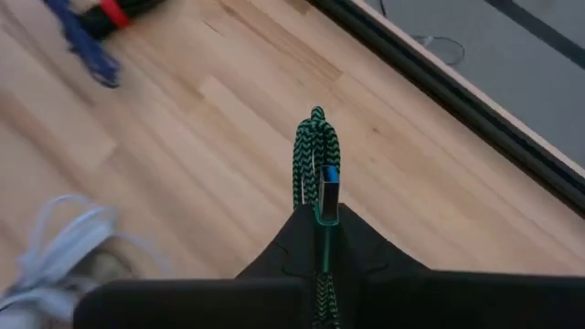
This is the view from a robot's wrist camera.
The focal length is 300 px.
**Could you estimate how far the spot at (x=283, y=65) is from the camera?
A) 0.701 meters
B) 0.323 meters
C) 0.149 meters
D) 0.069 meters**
B

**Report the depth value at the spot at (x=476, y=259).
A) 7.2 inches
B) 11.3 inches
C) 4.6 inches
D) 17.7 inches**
B

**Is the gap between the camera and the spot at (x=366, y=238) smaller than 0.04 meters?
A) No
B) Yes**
A

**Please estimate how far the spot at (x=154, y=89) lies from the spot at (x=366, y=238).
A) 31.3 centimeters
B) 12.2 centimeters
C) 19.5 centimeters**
A

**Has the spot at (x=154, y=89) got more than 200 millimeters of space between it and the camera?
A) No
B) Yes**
B

